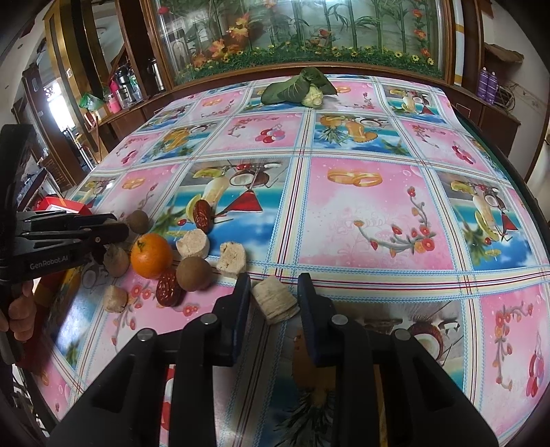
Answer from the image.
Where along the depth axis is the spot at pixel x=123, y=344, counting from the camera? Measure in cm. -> 11.0 cm.
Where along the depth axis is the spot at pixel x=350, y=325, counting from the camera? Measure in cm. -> 7.1 cm.
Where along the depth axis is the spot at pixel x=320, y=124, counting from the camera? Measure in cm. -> 27.0 cm.
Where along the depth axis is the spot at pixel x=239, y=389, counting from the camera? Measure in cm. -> 9.0 cm.
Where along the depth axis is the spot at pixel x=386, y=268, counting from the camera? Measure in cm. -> 12.5 cm.
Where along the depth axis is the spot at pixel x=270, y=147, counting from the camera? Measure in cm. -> 24.2 cm.
